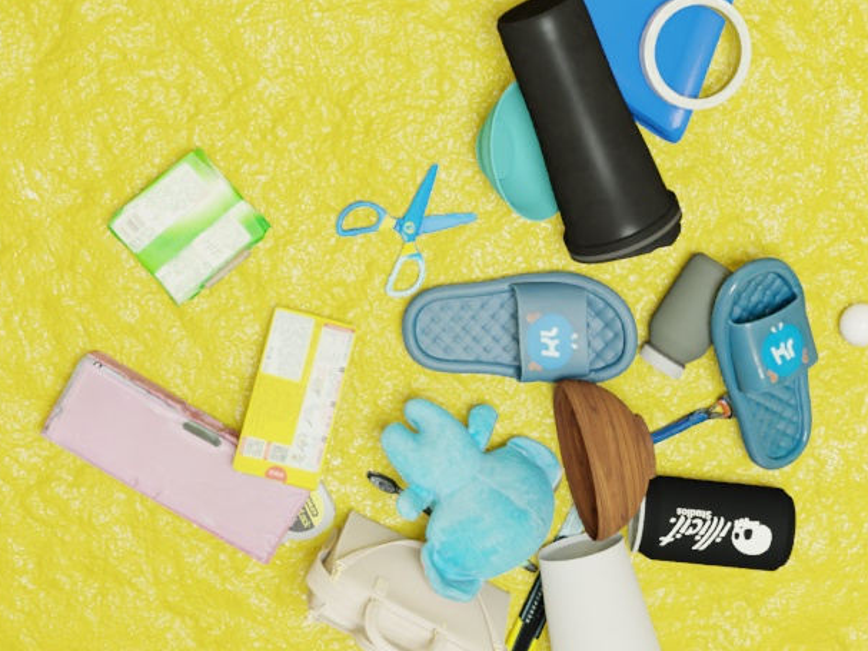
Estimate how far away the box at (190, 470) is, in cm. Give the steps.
Edges: (63, 388), (294, 521)
Real span across the view ≈ 23.9 cm
Apparent span = √((294 − 63)² + (521 − 388)²) = 267 px
Focal length ≈ 1310 px
Distance from the camera = focal length × real span ÷ apparent span = 1310 × 23.9 ÷ 267 = 117.3 cm
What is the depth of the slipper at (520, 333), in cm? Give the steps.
Edges: (403, 324), (636, 328)
Real span across the view ≈ 20.9 cm
Apparent span = √((636 − 403)² + (328 − 324)²) = 233 px
Distance from the camera = focal length × real span ÷ apparent span = 1310 × 20.9 ÷ 233 = 117.5 cm
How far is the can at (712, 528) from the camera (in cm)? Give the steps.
Edges: (632, 522), (794, 540)
Real span across the view ≈ 15.3 cm
Apparent span = √((794 − 632)² + (540 − 522)²) = 163 px
Distance from the camera = focal length × real span ÷ apparent span = 1310 × 15.3 ÷ 163 = 123.0 cm
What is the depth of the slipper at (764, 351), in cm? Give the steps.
Edges: (742, 265), (788, 464)
Real span across the view ≈ 18.5 cm
Apparent span = √((788 − 742)² + (464 − 265)²) = 204 px
Distance from the camera = focal length × real span ÷ apparent span = 1310 × 18.5 ÷ 204 = 118.8 cm
